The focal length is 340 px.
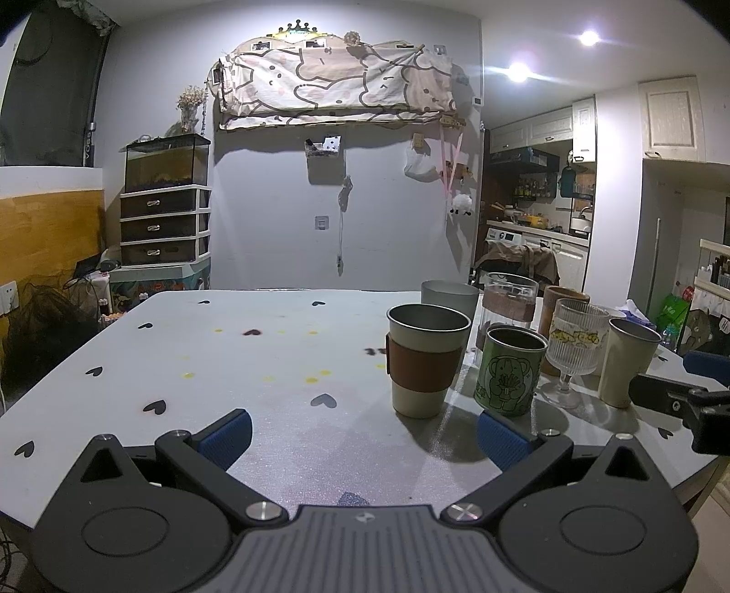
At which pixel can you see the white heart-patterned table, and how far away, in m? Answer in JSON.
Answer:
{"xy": [205, 365], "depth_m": 0.409}

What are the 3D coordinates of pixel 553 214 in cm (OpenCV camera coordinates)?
(177.0, -111.2, 269.8)

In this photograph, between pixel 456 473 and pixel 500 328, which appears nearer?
pixel 456 473

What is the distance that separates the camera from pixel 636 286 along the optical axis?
4.708 feet

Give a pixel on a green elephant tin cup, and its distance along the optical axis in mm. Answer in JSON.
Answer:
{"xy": [511, 370], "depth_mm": 323}

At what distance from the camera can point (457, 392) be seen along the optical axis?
38.5cm

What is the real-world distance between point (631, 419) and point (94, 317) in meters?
1.289

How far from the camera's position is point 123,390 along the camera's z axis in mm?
331

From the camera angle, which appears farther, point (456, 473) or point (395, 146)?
point (395, 146)

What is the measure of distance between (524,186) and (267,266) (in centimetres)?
300.8

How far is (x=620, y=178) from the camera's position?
141.1cm

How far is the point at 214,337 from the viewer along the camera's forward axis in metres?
0.494

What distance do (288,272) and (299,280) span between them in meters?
0.053

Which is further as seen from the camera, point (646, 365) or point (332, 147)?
point (332, 147)

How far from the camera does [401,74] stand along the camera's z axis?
1.054 m

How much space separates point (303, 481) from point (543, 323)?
375mm

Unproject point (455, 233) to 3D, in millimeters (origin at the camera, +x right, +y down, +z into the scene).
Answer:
(380, -418, 1348)

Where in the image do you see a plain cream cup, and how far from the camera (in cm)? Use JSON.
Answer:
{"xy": [628, 361], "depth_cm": 31.9}

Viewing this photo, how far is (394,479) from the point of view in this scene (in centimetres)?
25.4

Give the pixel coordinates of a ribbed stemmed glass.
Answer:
(575, 351)

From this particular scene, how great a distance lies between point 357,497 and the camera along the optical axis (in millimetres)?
234

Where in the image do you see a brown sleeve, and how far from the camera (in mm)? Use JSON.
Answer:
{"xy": [427, 361], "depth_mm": 303}
